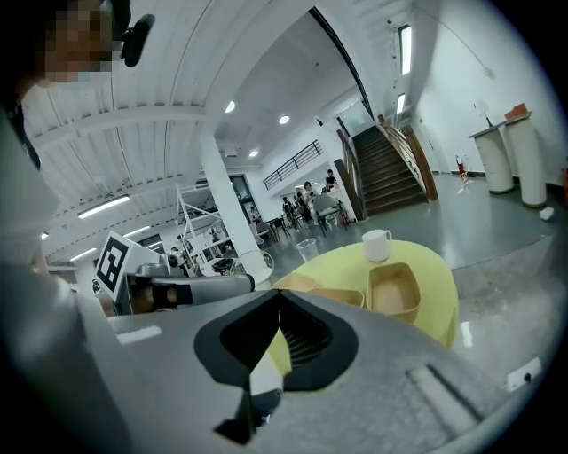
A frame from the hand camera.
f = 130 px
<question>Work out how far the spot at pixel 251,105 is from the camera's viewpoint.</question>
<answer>about 419.7 cm</answer>
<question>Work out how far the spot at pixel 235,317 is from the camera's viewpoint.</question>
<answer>about 6.6 cm</answer>
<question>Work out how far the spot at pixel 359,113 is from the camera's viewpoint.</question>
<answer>about 480.0 cm</answer>
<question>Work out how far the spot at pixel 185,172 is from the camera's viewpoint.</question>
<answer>about 266.9 cm</answer>
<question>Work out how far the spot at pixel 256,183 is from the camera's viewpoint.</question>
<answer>about 794.8 cm</answer>
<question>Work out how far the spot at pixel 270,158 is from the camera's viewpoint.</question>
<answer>about 776.8 cm</answer>
